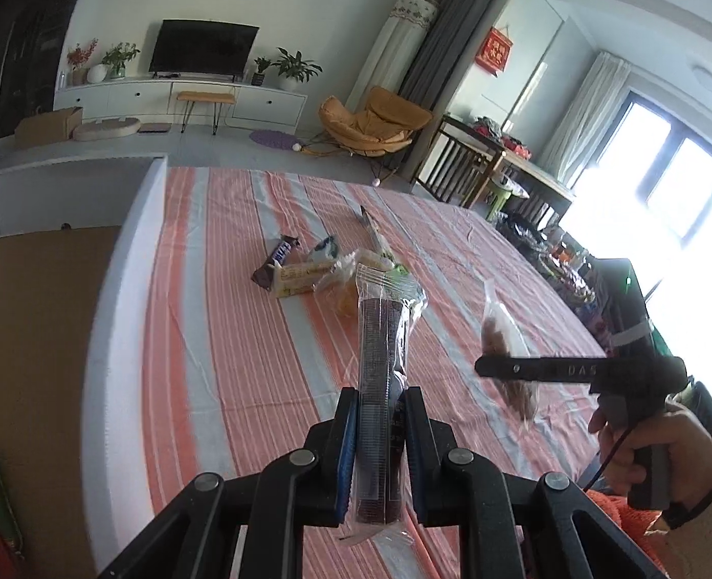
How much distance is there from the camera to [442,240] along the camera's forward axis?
66.3 centimetres

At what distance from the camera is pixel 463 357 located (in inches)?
15.62

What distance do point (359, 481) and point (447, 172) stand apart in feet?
8.459

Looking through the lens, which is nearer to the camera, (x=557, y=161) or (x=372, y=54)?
(x=372, y=54)

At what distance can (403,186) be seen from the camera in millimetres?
2531

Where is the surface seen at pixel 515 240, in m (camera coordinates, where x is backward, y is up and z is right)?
(-1.007, 0.183, 0.559)

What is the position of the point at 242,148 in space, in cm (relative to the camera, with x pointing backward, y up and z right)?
(-206.7, 105.3, -85.2)

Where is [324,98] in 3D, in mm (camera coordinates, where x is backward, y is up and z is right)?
(-2603, 1829, -333)

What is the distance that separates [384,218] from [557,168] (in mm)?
3183

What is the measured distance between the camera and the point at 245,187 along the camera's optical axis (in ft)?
1.766

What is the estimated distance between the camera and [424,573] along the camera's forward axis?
6.80 inches

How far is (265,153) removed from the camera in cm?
210.2

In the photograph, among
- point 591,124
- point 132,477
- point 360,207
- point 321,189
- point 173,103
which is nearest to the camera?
point 132,477

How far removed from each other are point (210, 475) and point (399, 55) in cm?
308.3

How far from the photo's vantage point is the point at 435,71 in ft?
7.271

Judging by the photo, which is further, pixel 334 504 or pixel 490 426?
pixel 490 426

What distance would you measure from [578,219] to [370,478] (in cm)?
369.1

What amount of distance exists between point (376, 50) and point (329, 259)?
2858 mm

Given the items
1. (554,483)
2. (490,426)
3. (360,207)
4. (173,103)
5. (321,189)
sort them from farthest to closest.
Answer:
(173,103), (321,189), (360,207), (490,426), (554,483)

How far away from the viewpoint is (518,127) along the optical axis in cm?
269.5

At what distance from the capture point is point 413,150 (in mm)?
2615

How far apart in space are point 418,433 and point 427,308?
37.3 cm

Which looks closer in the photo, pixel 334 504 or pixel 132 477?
pixel 334 504
